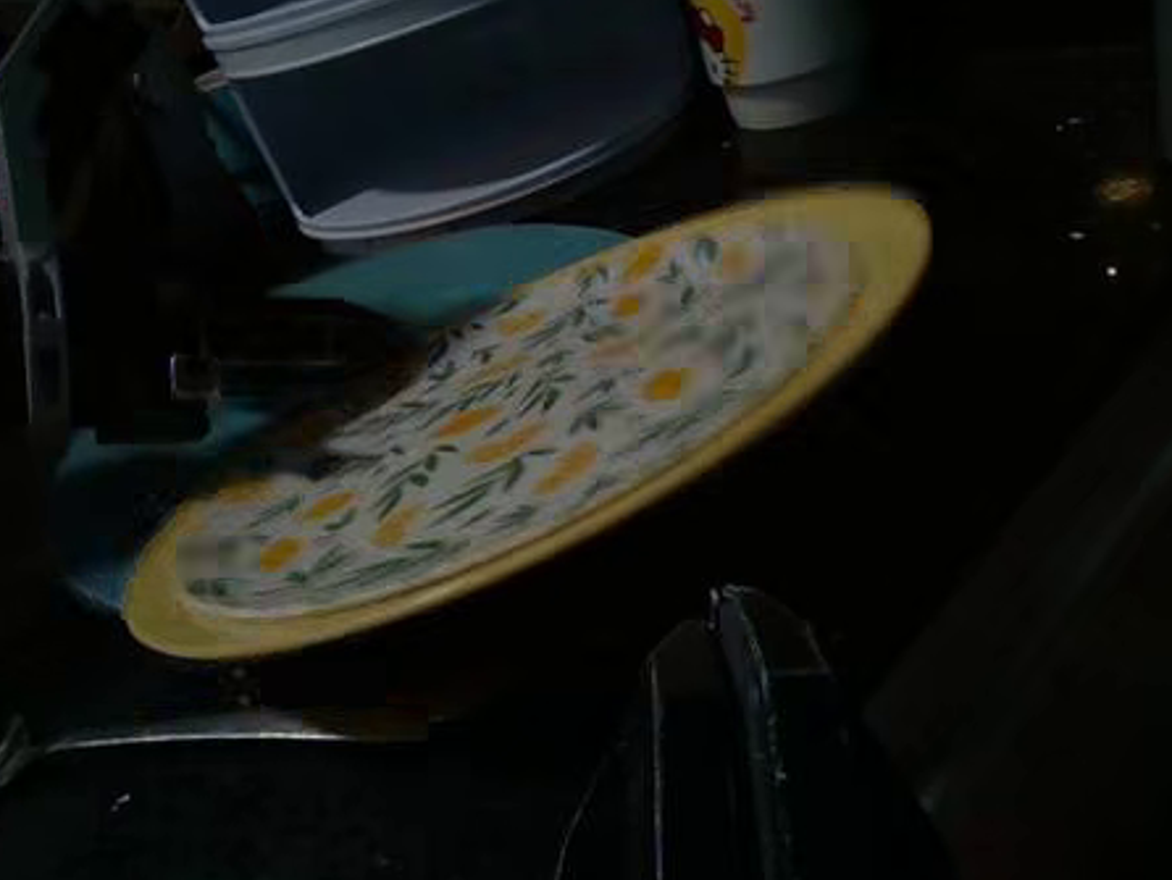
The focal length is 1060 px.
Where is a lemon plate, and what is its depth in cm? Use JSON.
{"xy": [547, 418], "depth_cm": 27.7}
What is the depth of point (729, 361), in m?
0.258
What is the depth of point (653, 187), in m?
0.477
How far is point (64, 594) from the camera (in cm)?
30.0
